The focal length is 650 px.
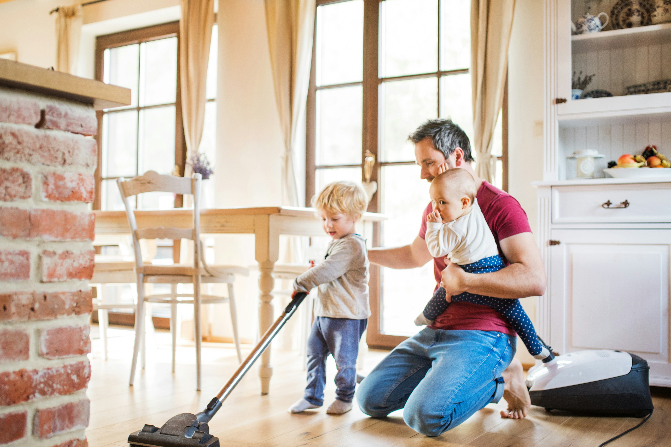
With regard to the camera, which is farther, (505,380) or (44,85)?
(505,380)

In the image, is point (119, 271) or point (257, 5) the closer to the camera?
point (119, 271)

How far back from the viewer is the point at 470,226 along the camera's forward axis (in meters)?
1.95

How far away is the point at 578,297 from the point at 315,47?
2.31m

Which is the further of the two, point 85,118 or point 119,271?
point 119,271

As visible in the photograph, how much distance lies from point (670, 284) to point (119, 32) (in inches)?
167

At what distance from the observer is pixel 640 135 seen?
10.1ft

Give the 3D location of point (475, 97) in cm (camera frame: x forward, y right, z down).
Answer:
(336, 72, -65)

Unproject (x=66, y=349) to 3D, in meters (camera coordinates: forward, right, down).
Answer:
(0.98, -0.40, 0.19)

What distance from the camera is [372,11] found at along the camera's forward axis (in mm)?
3931

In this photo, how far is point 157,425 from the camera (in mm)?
2087

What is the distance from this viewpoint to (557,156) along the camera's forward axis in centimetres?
294

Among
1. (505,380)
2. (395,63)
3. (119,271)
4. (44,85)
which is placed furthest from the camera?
(395,63)

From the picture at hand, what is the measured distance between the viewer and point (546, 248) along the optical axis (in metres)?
2.82

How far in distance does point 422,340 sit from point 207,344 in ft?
7.19

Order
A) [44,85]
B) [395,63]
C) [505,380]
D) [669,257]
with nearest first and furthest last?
[44,85] → [505,380] → [669,257] → [395,63]

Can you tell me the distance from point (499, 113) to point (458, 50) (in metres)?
0.50

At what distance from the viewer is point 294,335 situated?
3.87 m

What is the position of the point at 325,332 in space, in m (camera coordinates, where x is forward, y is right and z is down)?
(2.36, -0.04, 0.40)

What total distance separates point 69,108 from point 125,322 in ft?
13.5

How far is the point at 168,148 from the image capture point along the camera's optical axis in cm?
475

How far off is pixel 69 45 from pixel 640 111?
13.3 ft

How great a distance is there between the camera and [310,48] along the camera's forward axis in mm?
3907
